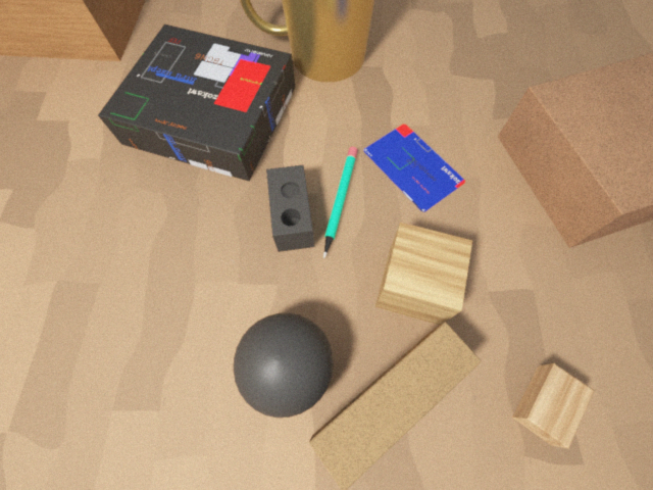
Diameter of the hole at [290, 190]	1.6 cm
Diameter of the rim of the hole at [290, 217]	1.6 cm
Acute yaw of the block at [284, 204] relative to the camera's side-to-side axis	82°
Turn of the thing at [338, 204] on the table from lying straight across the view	76°
